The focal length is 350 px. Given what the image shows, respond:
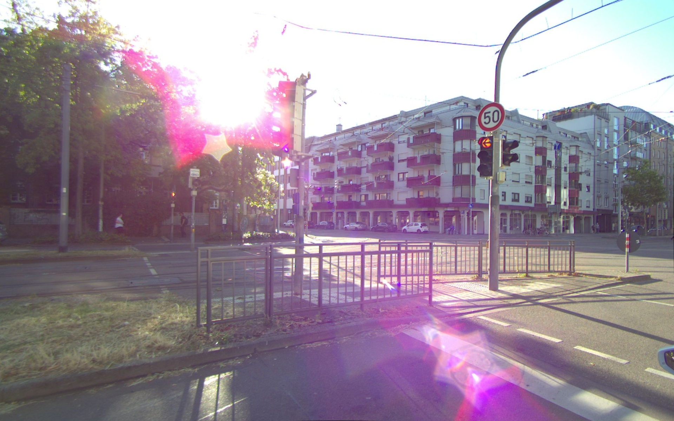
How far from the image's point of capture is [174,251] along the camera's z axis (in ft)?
46.9

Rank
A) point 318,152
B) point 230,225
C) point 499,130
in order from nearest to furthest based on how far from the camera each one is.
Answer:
point 499,130 → point 230,225 → point 318,152

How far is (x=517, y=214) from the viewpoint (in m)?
51.1

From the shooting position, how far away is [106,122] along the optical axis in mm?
21133

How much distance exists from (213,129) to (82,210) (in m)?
9.78

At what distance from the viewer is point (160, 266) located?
410 inches

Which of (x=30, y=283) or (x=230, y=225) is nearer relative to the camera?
(x=30, y=283)

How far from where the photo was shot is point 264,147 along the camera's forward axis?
21561 mm

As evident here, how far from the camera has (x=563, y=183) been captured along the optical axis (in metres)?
58.4

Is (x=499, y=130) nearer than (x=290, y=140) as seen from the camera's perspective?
No

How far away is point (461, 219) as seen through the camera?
4390 cm

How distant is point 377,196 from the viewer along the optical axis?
53224 millimetres

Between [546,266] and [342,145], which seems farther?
[342,145]

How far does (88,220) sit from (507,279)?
25.0m

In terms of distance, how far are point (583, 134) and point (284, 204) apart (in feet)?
198

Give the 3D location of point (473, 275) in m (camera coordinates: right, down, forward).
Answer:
(3.33, 1.50, 8.61)

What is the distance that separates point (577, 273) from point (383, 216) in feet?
169

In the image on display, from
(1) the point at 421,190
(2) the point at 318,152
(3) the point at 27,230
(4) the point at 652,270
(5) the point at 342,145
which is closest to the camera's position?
(4) the point at 652,270

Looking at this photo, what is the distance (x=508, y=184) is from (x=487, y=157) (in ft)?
155

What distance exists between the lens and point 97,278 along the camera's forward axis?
27.2 ft

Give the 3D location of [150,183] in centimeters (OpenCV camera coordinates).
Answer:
(-2259, -337, 4124)

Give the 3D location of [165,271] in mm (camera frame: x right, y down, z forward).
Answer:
(-4735, 1518, 9420)

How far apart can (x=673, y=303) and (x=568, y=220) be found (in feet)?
207
